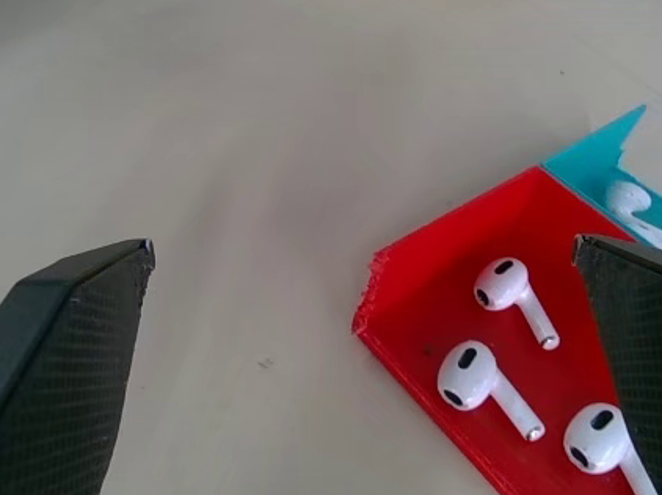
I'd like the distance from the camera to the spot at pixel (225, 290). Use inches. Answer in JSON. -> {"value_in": 8.2}
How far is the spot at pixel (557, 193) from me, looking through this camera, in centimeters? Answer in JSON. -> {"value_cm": 21.3}
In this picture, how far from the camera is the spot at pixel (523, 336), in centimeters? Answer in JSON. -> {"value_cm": 21.1}
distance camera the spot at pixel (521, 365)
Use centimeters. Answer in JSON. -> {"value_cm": 20.4}
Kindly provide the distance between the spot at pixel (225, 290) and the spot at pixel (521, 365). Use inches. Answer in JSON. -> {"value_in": 4.0}
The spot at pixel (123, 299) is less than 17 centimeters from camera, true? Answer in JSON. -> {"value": true}
